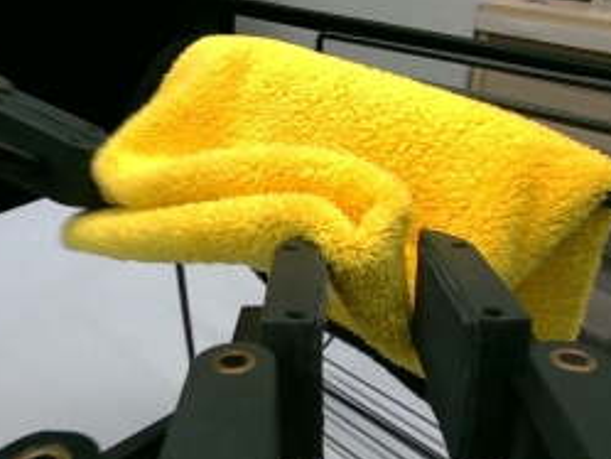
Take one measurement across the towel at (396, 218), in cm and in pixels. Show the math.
Actual span ≈ 14.6 cm
Opposite edges: (127, 120), (590, 289)
Span in the image = sqrt((590 - 127)^2 + (289 - 120)^2) = 493 px
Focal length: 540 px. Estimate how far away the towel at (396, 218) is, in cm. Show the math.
Depth = focal length * actual span / span in the image = 540 * 14.6 / 493 = 16.0 cm
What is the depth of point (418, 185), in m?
0.147
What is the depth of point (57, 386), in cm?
40.8
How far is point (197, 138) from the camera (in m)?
0.167
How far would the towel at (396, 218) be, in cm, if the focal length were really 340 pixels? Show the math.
Depth = focal length * actual span / span in the image = 340 * 14.6 / 493 = 10.1 cm
